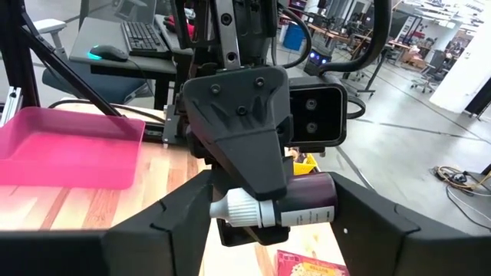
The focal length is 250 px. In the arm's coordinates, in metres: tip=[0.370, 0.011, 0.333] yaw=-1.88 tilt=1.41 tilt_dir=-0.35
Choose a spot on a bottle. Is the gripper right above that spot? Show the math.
Bottle: at (302, 201)
Where the gripper would land: (270, 181)
Error right in the image ≈ 0.007 m
Error up in the image ≈ -0.019 m
Image right, in the arm's axes = (cos(yaw), sin(yaw)) = (cos(-1.88), sin(-1.88)) = (-0.304, -0.953)
Image up, in the arm's axes = (-sin(yaw), cos(yaw)) = (0.953, -0.304)
Move = error right × image right + error up × image up = 0.007 × (-0.304, -0.953) + (-0.019) × (0.953, -0.304) = (-0.020, -0.001) m
New position = tip + move = (0.370, 0.011) + (-0.020, -0.001) = (0.350, 0.010) m
Length of the move = √((-0.020)² + (-0.001)²) = 0.02002 m
Lined up (within 0.02 m)? 0.02002 ≥ 0.02, so no
